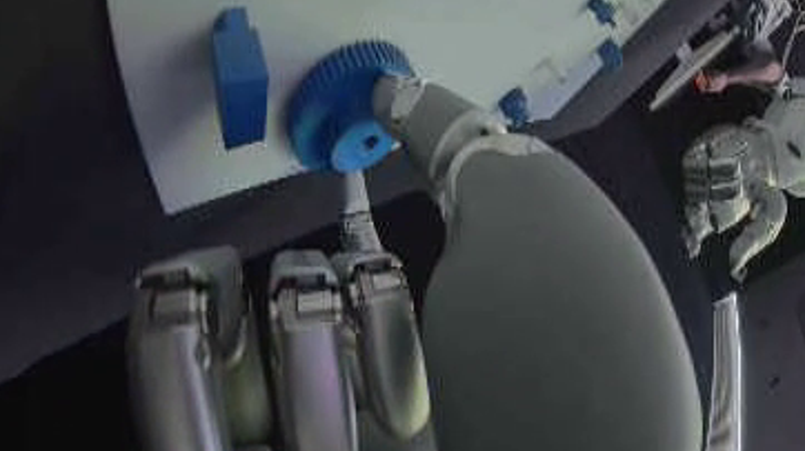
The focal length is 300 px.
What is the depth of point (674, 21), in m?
0.309
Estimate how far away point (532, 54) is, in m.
0.190
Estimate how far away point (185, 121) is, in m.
0.081
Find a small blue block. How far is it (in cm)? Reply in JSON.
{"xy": [241, 78], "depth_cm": 5.8}
